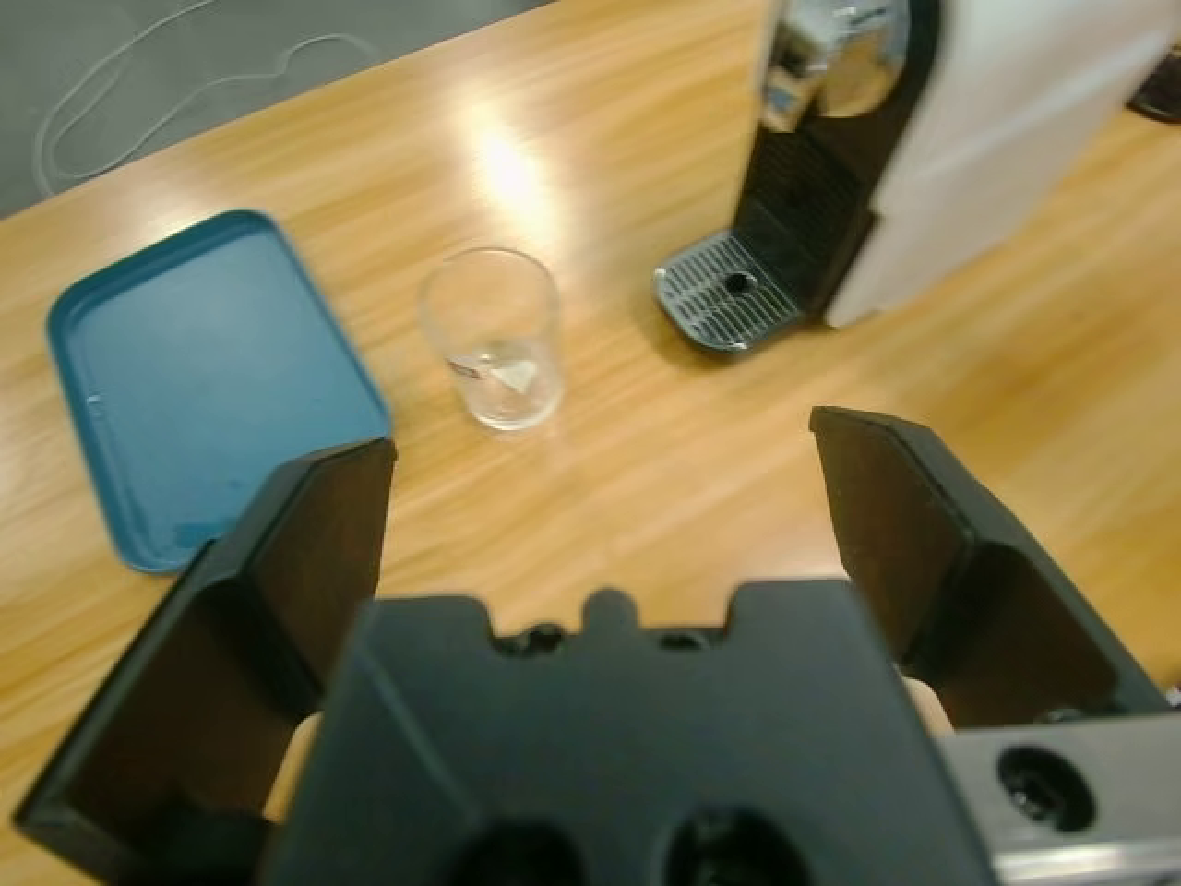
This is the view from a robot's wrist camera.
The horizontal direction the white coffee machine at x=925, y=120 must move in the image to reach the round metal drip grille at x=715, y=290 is left.
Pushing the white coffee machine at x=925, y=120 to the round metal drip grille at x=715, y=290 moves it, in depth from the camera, farther
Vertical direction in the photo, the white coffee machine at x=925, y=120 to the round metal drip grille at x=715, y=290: down.
